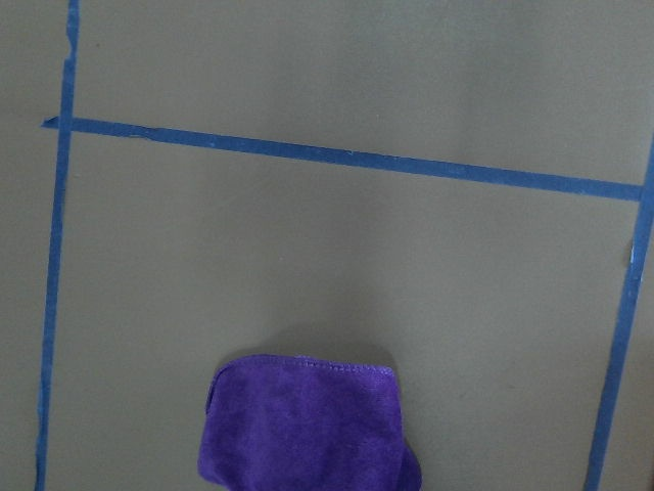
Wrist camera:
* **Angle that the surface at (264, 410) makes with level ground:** 24°
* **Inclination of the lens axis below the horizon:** 81°
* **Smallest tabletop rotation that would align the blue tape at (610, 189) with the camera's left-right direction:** 7°
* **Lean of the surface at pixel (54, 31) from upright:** 90°
